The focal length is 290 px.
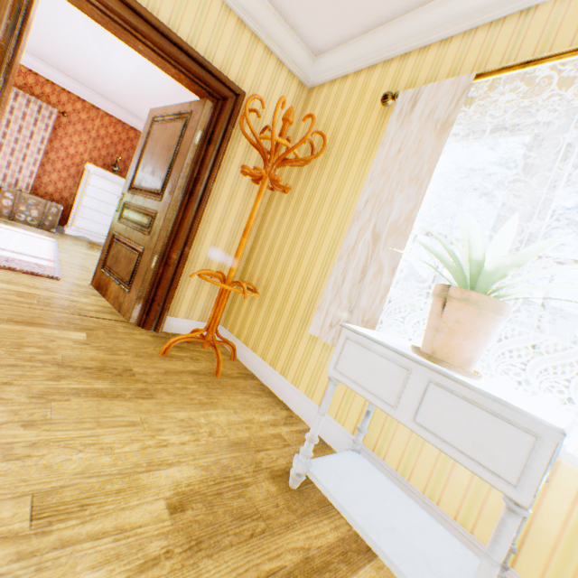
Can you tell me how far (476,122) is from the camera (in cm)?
185

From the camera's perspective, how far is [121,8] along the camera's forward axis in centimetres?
206

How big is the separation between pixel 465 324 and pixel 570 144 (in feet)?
4.18

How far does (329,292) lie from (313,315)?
0.29m

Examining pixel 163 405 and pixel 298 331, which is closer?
pixel 163 405

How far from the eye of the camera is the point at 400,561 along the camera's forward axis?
41.0 inches

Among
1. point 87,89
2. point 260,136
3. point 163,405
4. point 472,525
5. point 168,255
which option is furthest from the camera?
point 87,89

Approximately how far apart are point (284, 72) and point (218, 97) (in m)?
0.83

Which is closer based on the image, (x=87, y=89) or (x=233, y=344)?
(x=233, y=344)

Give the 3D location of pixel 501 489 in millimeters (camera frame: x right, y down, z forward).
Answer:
(621, 586, 843)

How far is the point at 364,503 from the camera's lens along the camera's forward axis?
1.27m

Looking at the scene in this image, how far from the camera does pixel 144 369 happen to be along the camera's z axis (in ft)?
6.70

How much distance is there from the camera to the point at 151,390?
5.98 feet

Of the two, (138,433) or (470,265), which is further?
(138,433)

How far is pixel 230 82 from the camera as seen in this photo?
2.61 meters

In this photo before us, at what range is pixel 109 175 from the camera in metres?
6.35

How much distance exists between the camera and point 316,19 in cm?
258

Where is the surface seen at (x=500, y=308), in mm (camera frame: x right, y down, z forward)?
(774, 71, 1056)

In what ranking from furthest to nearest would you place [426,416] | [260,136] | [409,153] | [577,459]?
[260,136] → [409,153] → [577,459] → [426,416]

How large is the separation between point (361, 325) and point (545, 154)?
135 centimetres

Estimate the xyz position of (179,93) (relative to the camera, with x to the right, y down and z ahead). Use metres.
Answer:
(-1.87, -3.34, 4.93)

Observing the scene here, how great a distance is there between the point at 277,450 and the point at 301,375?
679 mm

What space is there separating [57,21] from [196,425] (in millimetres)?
5949
